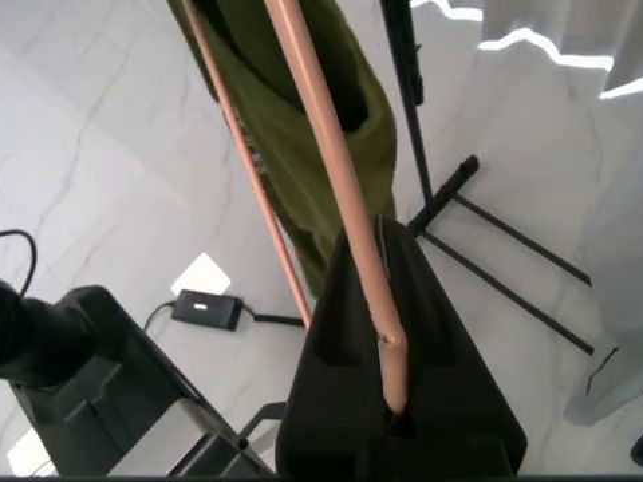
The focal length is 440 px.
How far does the camera sit from pixel (607,85)? Tell me briefly.
Close to 1.18 meters.

How far does the camera sit from pixel (74,40)? Tell me briefly.
Close to 2.09 meters.

How far does the camera sit from pixel (215,193)? Tell me briefly.
Close to 1.48 meters.

How far does the camera sit from pixel (481,241)? Tell me briefly.
Close to 1.15 meters.

How far does the camera sit from pixel (248,360)? Tell me briefly.
Close to 1.22 meters.

